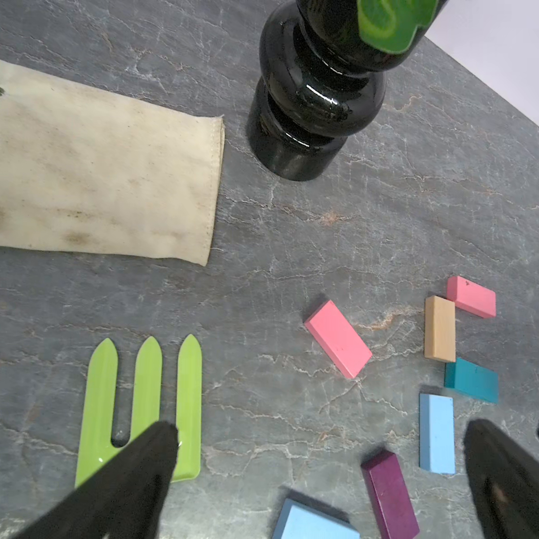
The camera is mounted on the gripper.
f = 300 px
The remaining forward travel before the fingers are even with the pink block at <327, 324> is 0.15 meters.
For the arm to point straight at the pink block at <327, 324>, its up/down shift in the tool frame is 0.07 meters down.
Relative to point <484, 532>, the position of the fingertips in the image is higher.
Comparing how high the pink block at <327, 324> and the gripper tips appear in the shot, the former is higher.
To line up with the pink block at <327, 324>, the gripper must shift right.
